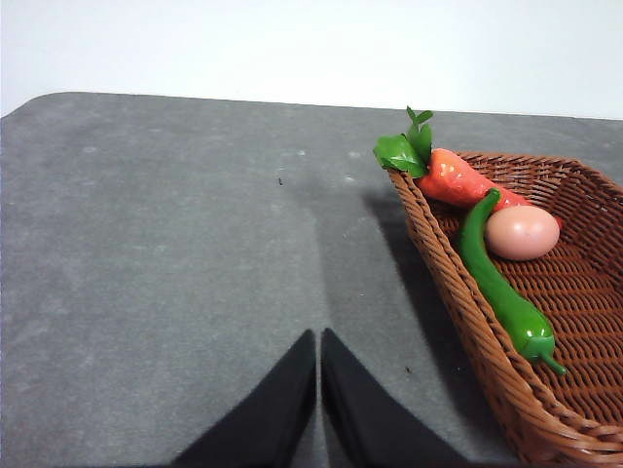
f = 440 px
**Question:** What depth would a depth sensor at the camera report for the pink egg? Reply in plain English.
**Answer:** From where the picture was taken, the pink egg is about 0.347 metres away.

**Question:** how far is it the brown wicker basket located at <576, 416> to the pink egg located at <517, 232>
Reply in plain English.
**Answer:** The segment joining the brown wicker basket located at <576, 416> and the pink egg located at <517, 232> has a length of 0.190 metres.

